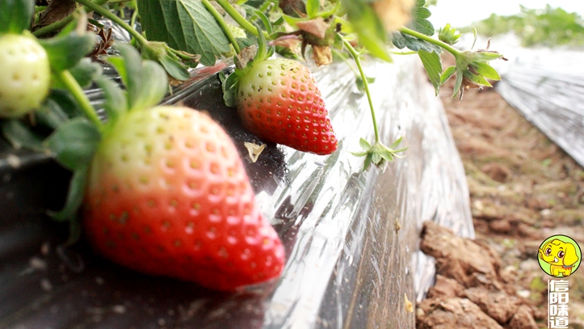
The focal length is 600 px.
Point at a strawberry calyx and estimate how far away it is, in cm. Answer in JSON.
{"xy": [116, 112], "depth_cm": 12.8}
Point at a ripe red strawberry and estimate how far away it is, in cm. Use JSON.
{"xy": [178, 202], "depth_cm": 12.7}
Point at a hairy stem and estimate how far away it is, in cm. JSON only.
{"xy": [93, 7], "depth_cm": 18.5}
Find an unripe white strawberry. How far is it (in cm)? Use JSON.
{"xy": [11, 76], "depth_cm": 11.9}
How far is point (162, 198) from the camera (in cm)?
12.5
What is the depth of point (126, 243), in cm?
13.0
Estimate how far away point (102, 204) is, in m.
0.13
